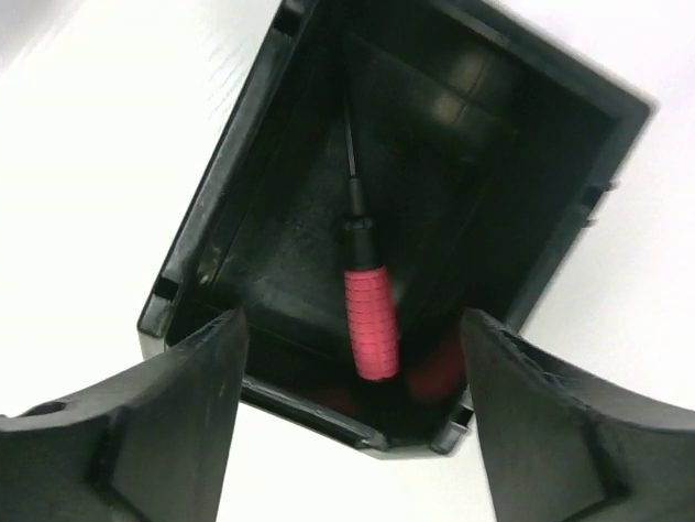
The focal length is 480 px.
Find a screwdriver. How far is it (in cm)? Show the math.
Pixel: (370, 305)
Edges: (344, 101), (379, 380)
Span in the image = √((379 − 344)² + (380 − 101)²) = 281 px
Actual span ≈ 13.0 cm
Depth = focal length × actual span / span in the image = 480 × 13.0 / 281 = 22.2 cm
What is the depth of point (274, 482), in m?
0.26
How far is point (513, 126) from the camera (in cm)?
21.6
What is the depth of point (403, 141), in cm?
22.1
